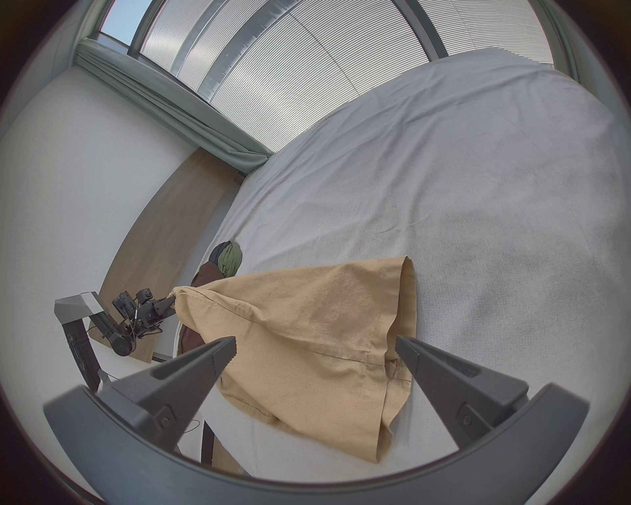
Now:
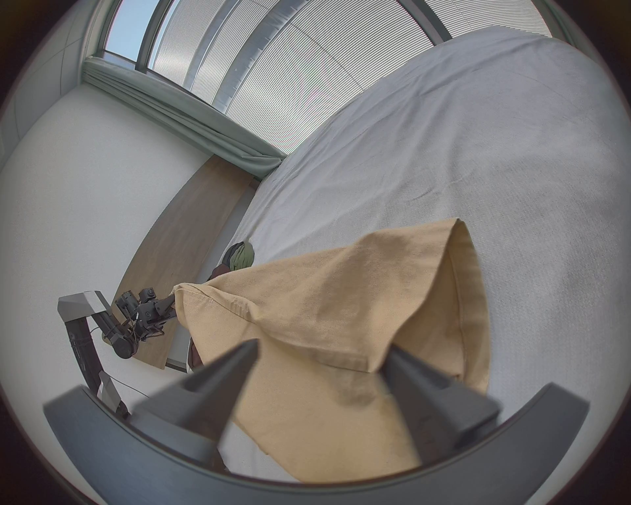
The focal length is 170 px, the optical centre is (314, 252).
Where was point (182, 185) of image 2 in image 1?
[167, 178]
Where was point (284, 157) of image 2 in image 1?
[270, 154]
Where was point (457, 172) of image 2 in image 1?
[417, 214]
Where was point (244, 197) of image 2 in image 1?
[228, 192]
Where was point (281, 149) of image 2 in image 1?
[268, 146]
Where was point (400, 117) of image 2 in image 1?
[383, 144]
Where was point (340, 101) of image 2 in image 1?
[330, 105]
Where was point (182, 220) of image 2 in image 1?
[166, 214]
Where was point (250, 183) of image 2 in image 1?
[234, 178]
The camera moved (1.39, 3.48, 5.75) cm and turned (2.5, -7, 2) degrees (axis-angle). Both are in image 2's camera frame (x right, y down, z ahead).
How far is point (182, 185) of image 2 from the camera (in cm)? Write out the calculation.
Match in image 1: (167, 178)
Lens distortion: too large to triangulate
Depth ≈ 96.6 cm
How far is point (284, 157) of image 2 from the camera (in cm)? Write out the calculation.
Match in image 1: (270, 154)
Lens distortion: too large to triangulate
Depth ≈ 117.5 cm
